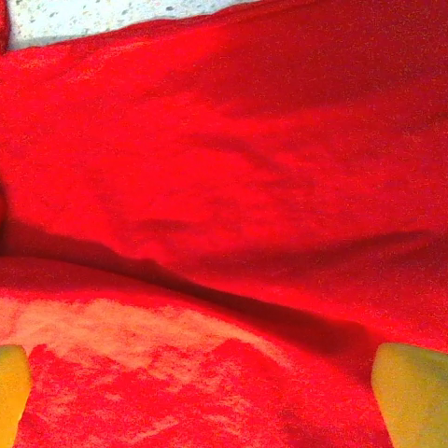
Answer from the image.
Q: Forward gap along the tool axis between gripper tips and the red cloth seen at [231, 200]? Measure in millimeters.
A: About 115 mm along the axis.
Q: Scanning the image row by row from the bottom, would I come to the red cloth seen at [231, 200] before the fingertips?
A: Nope.
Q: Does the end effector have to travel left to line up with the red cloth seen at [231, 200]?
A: Nope
